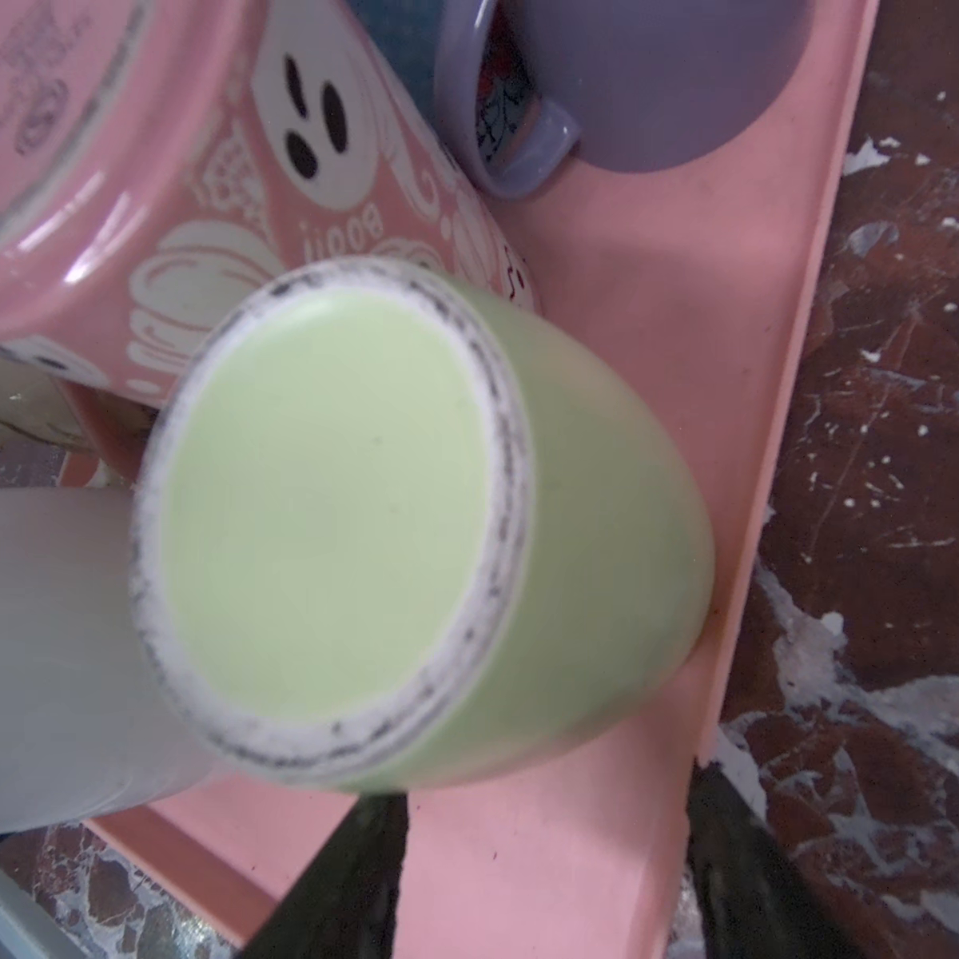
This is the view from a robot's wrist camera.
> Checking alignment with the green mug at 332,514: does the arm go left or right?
Left
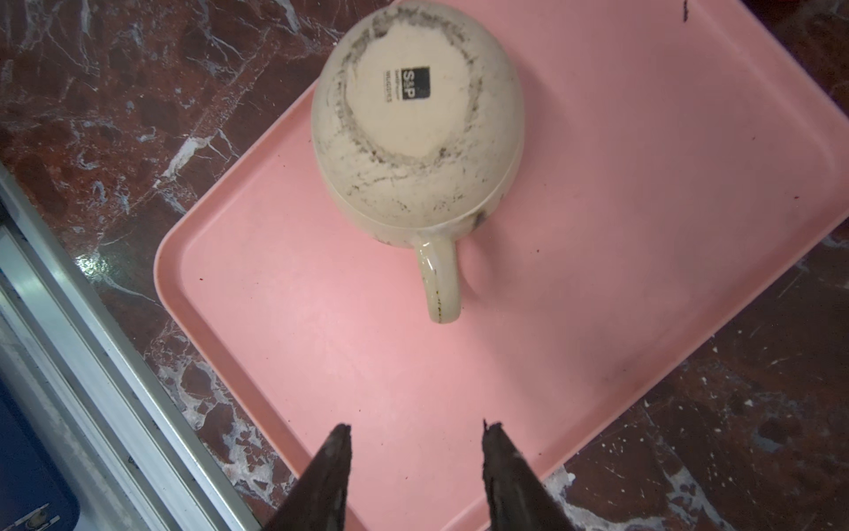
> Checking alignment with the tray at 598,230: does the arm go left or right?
Right
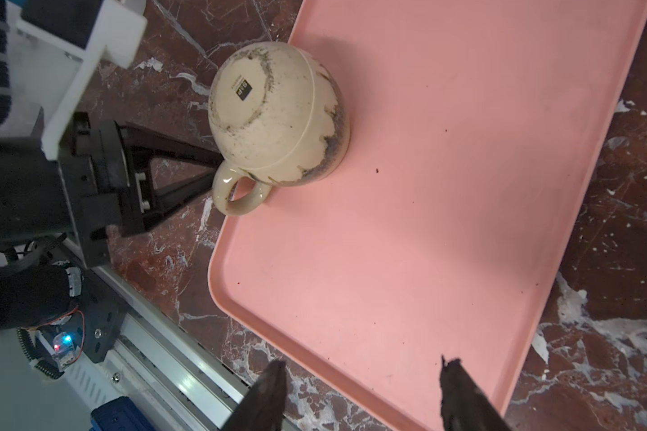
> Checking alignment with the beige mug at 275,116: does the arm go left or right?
Left
